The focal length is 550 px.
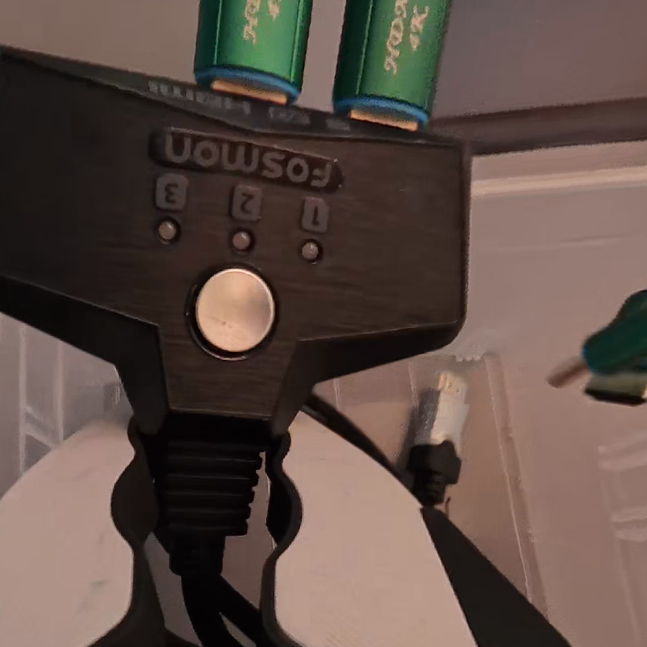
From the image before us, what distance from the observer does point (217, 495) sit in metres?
0.103

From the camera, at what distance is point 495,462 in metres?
0.252

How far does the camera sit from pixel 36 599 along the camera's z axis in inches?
2.49

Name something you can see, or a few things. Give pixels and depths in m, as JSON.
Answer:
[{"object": "black switch", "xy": [199, 246], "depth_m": 0.094}]

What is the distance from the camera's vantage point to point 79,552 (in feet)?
0.238

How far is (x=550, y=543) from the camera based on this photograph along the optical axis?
239mm

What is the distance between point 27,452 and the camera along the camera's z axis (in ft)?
0.524

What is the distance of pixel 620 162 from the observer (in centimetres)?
32.6

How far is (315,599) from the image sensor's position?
2.78 inches
